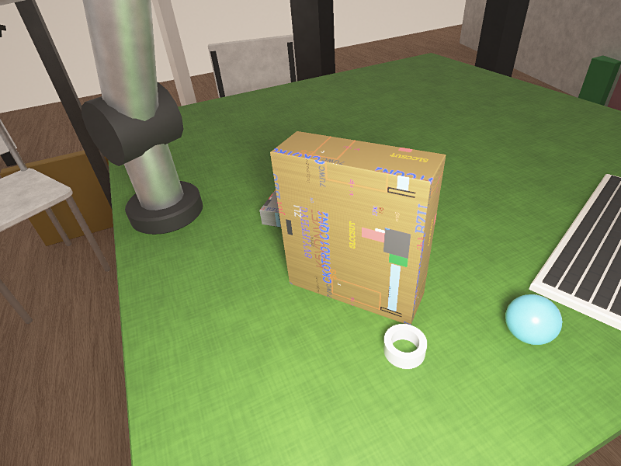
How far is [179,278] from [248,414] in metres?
0.25

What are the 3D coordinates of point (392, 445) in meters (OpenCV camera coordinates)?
(0.080, 0.207, 0.376)

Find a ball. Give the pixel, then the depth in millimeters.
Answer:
(533, 319), 421 millimeters

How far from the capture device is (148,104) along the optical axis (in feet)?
1.85

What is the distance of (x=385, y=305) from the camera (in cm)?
48.6

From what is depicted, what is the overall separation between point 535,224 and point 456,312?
247 millimetres

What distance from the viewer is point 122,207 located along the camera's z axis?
2.472 ft

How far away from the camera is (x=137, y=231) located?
68.1 centimetres

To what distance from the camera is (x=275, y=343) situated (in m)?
0.48

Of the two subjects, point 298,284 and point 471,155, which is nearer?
point 298,284

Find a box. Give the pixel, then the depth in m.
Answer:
[358,220], 0.426 m

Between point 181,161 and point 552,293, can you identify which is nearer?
point 552,293

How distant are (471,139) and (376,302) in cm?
56.3

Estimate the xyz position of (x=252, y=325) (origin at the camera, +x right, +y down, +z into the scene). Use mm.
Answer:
(-75, 121, 504)

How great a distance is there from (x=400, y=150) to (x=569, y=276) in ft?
0.99

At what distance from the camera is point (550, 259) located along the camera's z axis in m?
0.54

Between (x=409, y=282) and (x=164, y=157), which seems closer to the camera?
(x=409, y=282)

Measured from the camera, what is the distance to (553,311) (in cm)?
42.2

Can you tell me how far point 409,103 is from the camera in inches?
42.23
